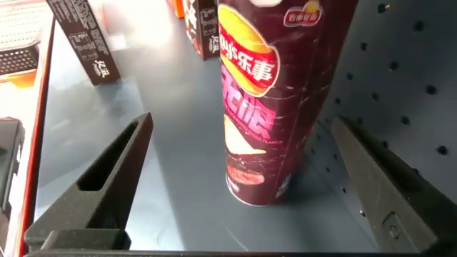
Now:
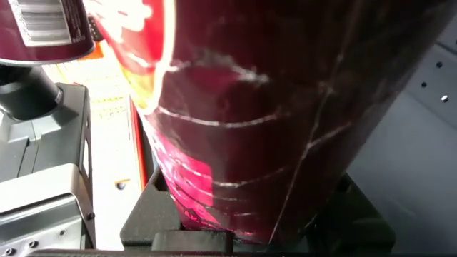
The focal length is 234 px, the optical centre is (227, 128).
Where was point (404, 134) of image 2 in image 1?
hidden
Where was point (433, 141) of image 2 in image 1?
hidden
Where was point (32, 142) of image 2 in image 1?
out of view
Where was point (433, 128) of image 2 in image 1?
hidden
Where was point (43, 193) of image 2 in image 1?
out of view
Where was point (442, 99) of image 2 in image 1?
hidden
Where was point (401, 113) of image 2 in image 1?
hidden
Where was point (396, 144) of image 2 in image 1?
hidden
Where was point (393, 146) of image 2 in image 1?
hidden
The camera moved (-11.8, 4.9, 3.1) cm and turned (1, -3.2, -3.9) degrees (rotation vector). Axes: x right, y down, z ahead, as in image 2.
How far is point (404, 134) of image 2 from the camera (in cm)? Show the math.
Same point in image 1: hidden, so can't triangulate
Estimated depth ≈ 22.9 cm
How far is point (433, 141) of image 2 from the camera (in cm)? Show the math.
Same point in image 1: hidden, so can't triangulate
Estimated depth ≈ 22.0 cm
